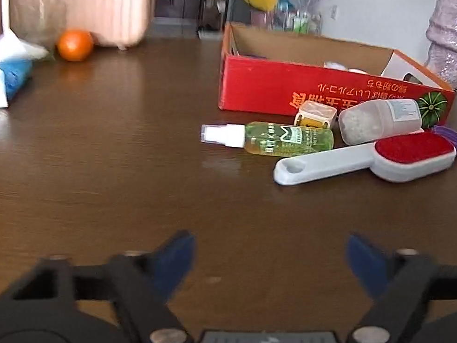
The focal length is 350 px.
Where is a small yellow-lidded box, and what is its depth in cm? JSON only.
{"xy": [314, 115], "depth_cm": 37.6}
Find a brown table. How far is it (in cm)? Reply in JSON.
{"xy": [110, 176], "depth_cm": 27.8}
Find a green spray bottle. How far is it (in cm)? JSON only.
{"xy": [273, 138], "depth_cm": 32.9}
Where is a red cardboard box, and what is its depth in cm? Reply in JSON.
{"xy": [333, 89], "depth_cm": 42.0}
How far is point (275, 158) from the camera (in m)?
0.346
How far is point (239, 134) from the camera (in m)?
0.331
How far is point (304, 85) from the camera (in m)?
0.415
